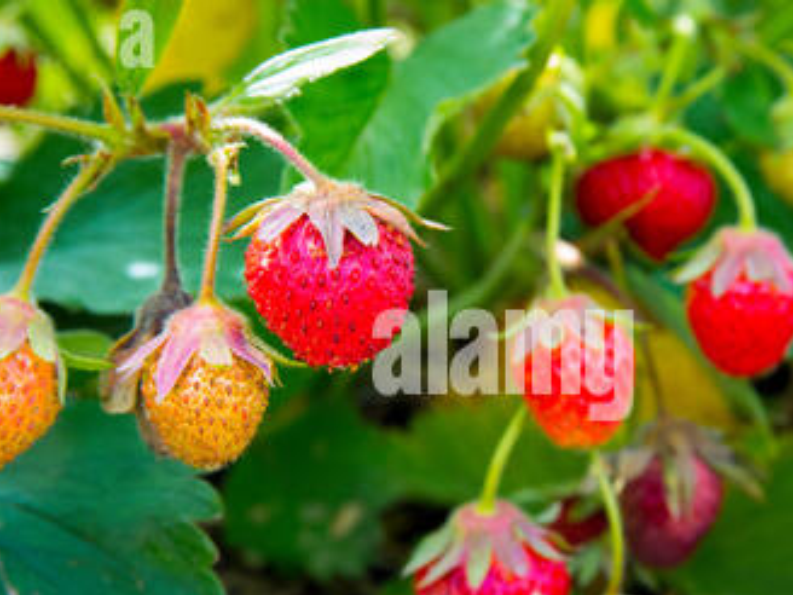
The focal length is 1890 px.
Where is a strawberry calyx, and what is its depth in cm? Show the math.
Pixel: (330, 216)
Endpoints: (238, 216), (441, 226)
Size in the image = √((441 − 238)² + (226 − 216)²) = 203 px
Physical size ≈ 2.3 cm
Depth = focal length × physical size ÷ size in the image = 1890 × 2.3 ÷ 203 = 21.4 cm
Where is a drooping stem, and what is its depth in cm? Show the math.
Pixel: (554, 223)
Endpoints: (554, 146), (554, 296)
Size in the image = 296 − 146 = 150 px
Physical size ≈ 2.0 cm
Depth = focal length × physical size ÷ size in the image = 1890 × 2.0 ÷ 150 = 25.2 cm
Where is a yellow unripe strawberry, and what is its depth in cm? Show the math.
Pixel: (201, 388)
Endpoints: (199, 303), (204, 470)
Size in the image = √((204 − 199)² + (470 − 303)²) = 167 px
Physical size ≈ 1.9 cm
Depth = focal length × physical size ÷ size in the image = 1890 × 1.9 ÷ 167 = 21.5 cm
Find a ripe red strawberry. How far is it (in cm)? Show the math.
Pixel: (330, 272)
Endpoints: (303, 187), (359, 364)
Size in the image = √((359 − 303)² + (364 − 187)²) = 186 px
Physical size ≈ 2.1 cm
Depth = focal length × physical size ÷ size in the image = 1890 × 2.1 ÷ 186 = 21.3 cm
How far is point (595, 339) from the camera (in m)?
0.251
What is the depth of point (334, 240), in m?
0.215
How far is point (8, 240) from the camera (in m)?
0.293
